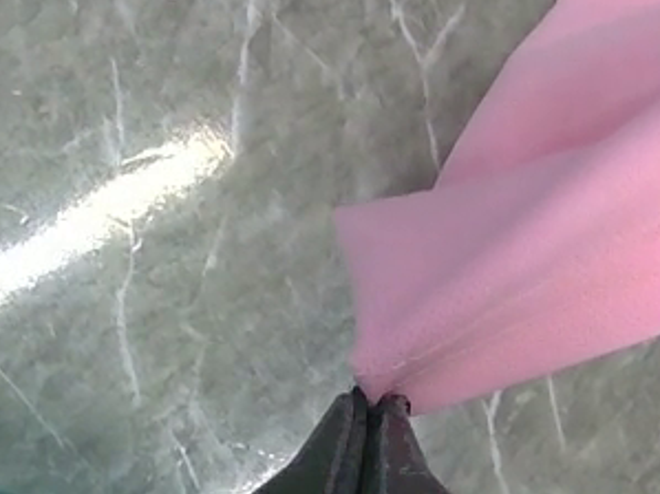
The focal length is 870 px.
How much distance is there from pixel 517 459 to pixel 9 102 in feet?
0.812

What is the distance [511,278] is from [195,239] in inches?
8.49

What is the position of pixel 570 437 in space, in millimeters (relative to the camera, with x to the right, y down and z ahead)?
(105, 83, 363)

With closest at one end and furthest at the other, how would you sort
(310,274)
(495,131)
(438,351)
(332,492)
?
1. (332,492)
2. (438,351)
3. (495,131)
4. (310,274)

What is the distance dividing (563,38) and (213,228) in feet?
0.507

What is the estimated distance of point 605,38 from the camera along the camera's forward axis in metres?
0.318

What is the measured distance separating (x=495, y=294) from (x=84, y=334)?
23.5 centimetres

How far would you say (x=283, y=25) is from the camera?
0.343m

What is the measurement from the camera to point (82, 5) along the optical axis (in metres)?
0.337

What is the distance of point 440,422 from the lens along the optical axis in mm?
358

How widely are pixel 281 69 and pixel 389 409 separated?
0.760 ft

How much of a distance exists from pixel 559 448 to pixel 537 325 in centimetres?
23.7

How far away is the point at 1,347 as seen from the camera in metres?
0.342

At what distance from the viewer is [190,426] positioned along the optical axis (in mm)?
350

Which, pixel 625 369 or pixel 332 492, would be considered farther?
pixel 625 369

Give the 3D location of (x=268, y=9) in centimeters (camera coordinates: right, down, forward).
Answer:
(-2.3, -9.0, 34.2)

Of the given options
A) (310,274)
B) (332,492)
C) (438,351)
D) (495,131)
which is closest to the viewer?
(332,492)

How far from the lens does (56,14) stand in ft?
1.103

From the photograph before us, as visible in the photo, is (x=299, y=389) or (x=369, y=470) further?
(x=299, y=389)

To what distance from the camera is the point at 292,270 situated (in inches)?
13.75

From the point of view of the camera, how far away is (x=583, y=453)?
0.364 m

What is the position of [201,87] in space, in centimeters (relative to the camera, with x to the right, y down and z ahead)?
(-4.8, -6.1, 34.2)
